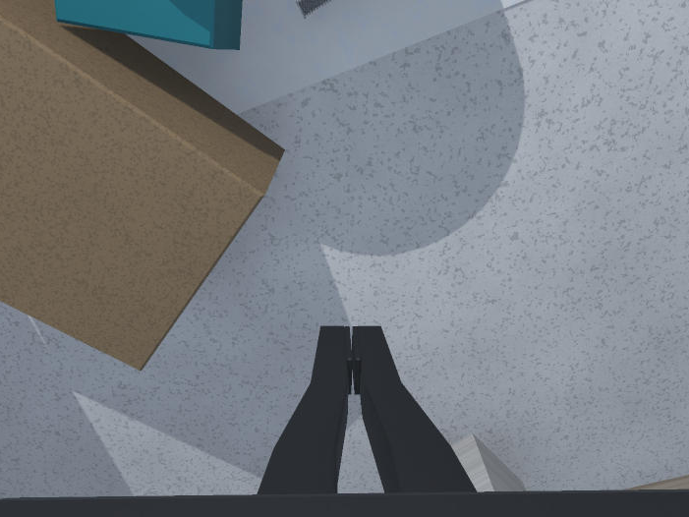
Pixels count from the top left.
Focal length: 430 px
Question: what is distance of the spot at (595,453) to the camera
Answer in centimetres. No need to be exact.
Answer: About 25 cm

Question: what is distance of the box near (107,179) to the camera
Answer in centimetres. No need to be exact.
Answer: About 11 cm

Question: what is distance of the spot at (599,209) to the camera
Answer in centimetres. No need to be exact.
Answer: About 18 cm

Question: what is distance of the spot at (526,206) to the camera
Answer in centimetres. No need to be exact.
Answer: About 18 cm

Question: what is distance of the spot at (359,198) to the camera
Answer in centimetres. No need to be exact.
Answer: About 18 cm

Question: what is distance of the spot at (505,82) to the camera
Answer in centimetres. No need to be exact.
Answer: About 16 cm

